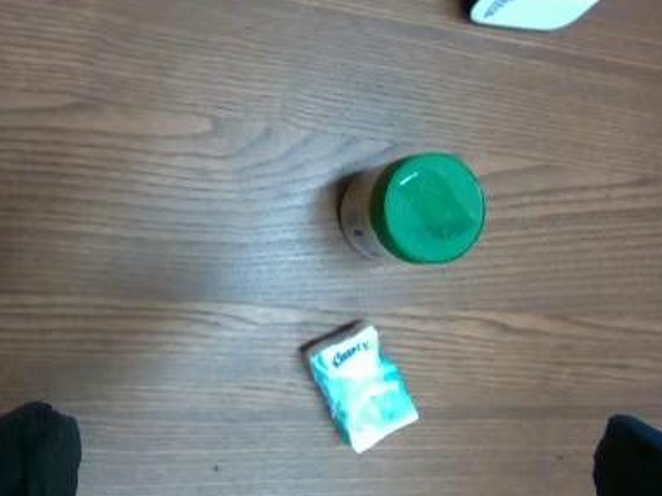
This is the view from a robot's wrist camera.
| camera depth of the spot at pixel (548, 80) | 44.5 cm |
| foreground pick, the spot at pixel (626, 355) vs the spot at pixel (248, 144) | the spot at pixel (248, 144) |
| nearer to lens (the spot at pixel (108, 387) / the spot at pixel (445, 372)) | the spot at pixel (108, 387) |
